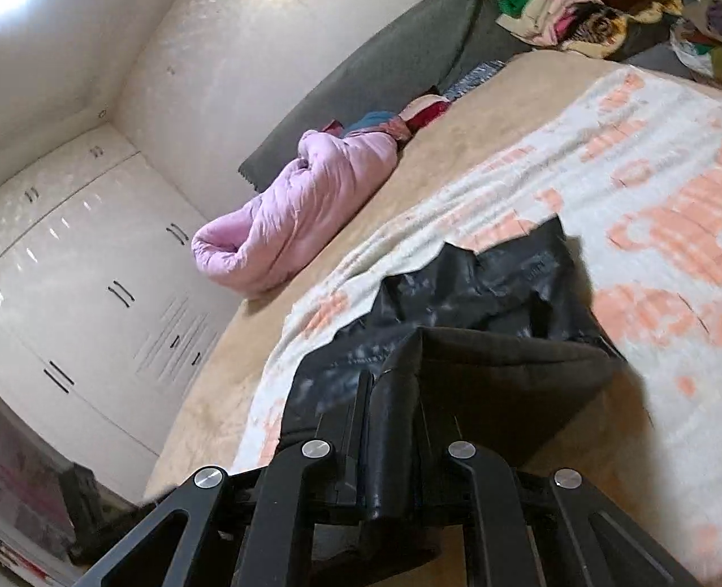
Measured from the camera, the spot at x=123, y=492 is 5.0 feet away.
The spot at x=144, y=322 has a depth from the camera of 7.2 feet.
In camera coordinates, the spot at x=298, y=85 has a depth of 7.0 feet.
The spot at x=152, y=175 is at a depth of 8.9 feet.
From the lens, the spot at x=305, y=249 is about 4.2 feet away.
The range from the camera to the spot at x=259, y=46 is 6.5 feet.
